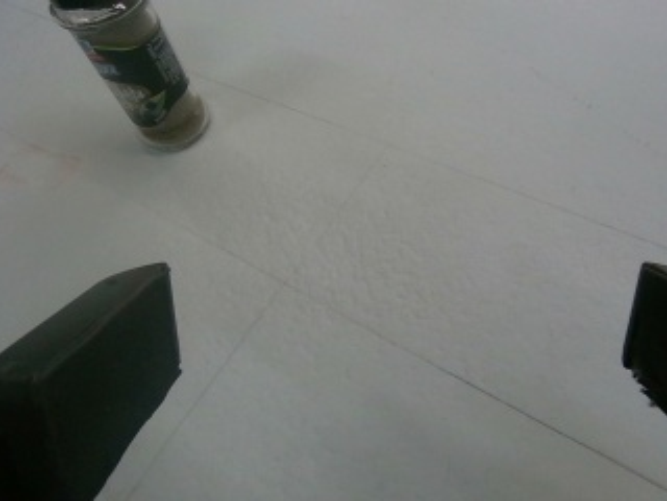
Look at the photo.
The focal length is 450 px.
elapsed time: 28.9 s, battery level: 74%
(1) Along the viewing direction, how far away is the jar seen at (x=136, y=80)? Use a full sentence.
Solution: The picture puts the jar seen at (x=136, y=80) at a depth of 21.6 cm.
(2) Along the viewing direction, how far away is the spot at pixel (x=90, y=53)? Use a full sentence.
Solution: From the viewpoint of this photo, the spot at pixel (x=90, y=53) is 20.4 cm away.
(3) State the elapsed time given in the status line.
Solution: The elapsed time is 28.9 s.
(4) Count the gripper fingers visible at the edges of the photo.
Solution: There are two gripper fingers visible.
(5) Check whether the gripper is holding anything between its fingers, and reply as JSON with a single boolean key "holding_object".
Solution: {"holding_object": false}
(6) Okay, how far behind the spot at pixel (x=490, y=220) does the spot at pixel (x=430, y=105) sit? Use a full sentence.
Solution: The distance from the camera to the spot at pixel (x=430, y=105) exceeds that to the spot at pixel (x=490, y=220) by 4.4 cm.
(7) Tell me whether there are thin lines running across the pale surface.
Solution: Yes, thin lines run across the pale surface.
(8) Which of the two, the spot at pixel (x=284, y=228) or the spot at pixel (x=192, y=19), is further from the camera? Use a full sentence.
Solution: For the spot at pixel (x=284, y=228) versus the spot at pixel (x=192, y=19), the deeper object is the spot at pixel (x=192, y=19).
